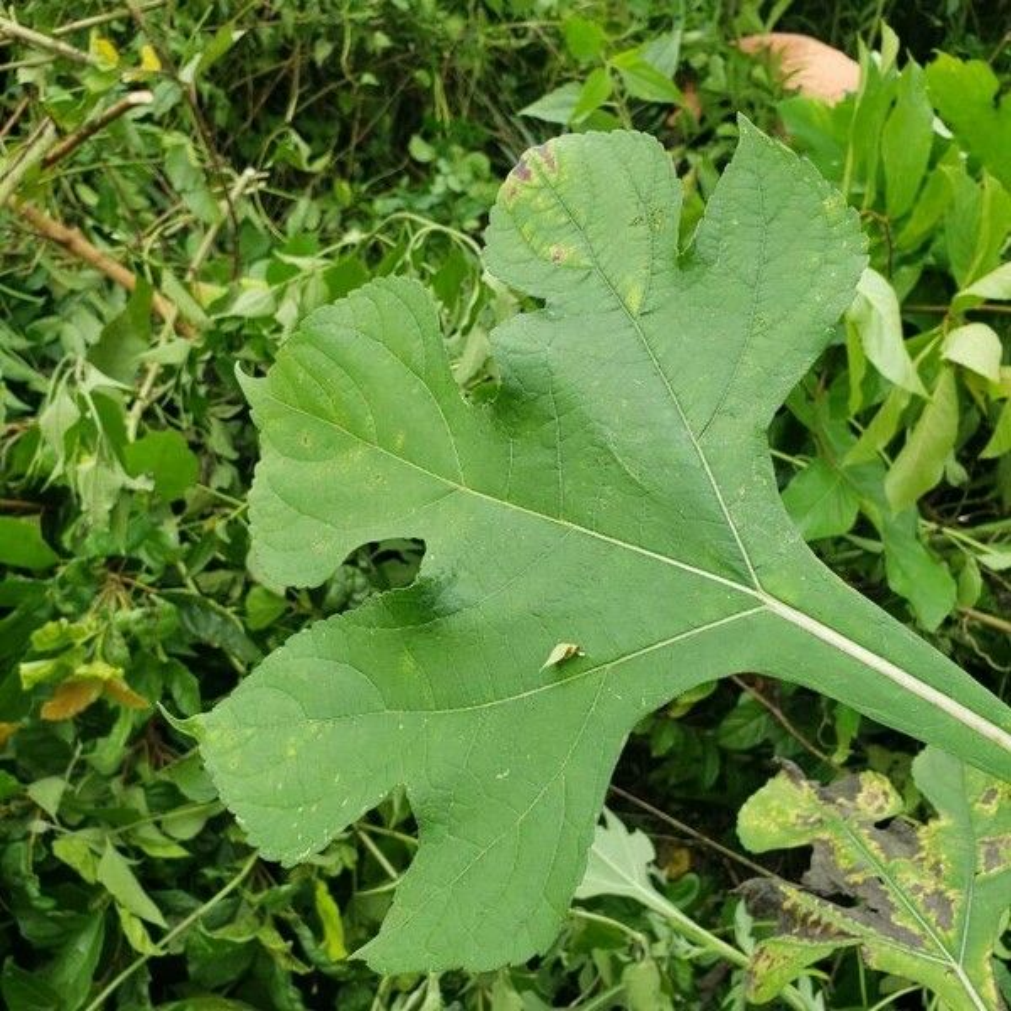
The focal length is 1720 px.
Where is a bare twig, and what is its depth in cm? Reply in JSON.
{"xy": [95, 258], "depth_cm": 119.5}
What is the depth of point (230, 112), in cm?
145.4
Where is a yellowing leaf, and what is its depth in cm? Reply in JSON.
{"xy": [73, 698], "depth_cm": 98.9}
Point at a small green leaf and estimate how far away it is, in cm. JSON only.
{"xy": [907, 142], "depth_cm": 108.8}
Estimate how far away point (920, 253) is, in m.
1.147
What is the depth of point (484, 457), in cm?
85.7
